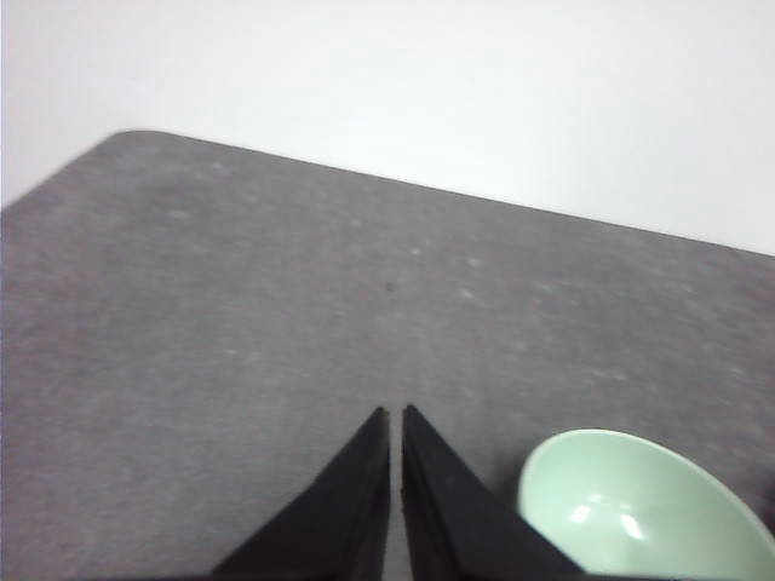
Input: In the left-right direction, how far is the bowl at (642, 507) from the fingers? Round it.
Output: 6 inches to the right
Input: Determine the vertical component, in the gripper camera image, of the bowl at (642, 507)'s offset from the gripper's pointing line. Round it.
Output: 6 inches down
Input: Report the distance the bowl at (642, 507) lies ahead of the fingertips along the gripper's heading. Round it.
Output: 6 inches
